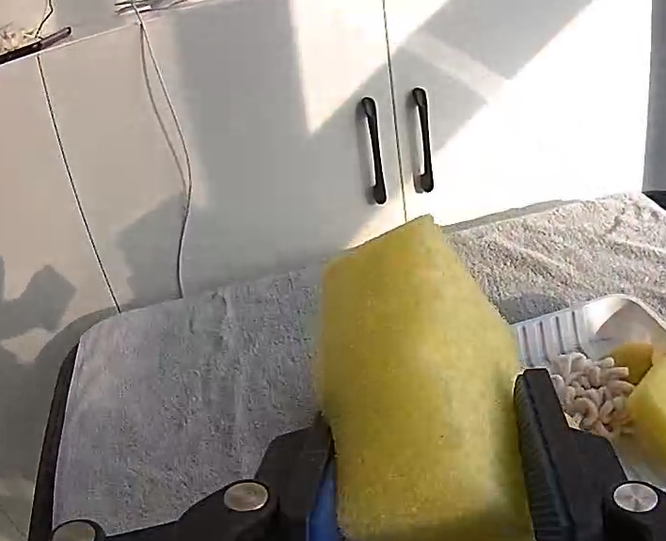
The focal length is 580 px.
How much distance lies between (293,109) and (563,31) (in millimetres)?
353

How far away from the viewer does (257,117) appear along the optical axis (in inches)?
24.63

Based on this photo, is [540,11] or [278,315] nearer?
[278,315]

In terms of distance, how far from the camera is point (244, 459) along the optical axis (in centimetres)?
41.8

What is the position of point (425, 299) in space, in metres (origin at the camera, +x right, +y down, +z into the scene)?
(0.017, 0.005, 0.104)

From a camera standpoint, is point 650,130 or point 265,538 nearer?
point 265,538

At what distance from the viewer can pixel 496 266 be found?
579 millimetres

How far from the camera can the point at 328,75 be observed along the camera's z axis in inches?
24.38

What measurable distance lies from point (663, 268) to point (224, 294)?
18.20 inches

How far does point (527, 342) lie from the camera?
44.9 centimetres

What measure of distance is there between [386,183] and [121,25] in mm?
363

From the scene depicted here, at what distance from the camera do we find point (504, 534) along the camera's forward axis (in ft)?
0.299

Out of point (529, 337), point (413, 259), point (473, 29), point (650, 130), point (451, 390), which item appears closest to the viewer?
point (451, 390)

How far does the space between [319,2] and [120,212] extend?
32.3 centimetres

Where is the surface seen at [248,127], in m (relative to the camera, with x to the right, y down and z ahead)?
(-0.096, -0.157, 0.629)

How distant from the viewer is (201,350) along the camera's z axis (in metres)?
0.542

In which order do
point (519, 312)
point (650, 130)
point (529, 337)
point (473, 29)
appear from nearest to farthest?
point (529, 337)
point (519, 312)
point (473, 29)
point (650, 130)

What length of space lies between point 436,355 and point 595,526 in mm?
38

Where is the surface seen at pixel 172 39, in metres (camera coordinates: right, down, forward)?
(-0.177, -0.237, 0.565)

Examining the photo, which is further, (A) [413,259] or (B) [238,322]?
(B) [238,322]

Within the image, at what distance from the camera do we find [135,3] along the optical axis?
29.94 inches

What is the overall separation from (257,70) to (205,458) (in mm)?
398

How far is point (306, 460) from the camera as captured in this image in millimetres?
93
